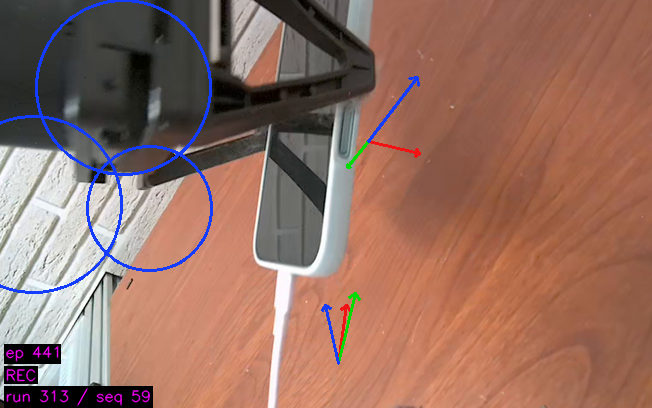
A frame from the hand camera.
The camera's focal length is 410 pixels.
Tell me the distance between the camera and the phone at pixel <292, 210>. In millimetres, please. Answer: 186
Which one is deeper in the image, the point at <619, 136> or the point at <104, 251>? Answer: point at <104, 251>
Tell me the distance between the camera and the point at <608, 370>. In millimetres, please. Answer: 153
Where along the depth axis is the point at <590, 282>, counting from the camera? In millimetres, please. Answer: 168
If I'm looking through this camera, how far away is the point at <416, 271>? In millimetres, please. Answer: 226
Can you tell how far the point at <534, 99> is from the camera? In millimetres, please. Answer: 221
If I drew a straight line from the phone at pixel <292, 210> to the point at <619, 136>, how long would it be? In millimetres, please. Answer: 143
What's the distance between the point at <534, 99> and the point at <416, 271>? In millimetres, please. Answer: 103
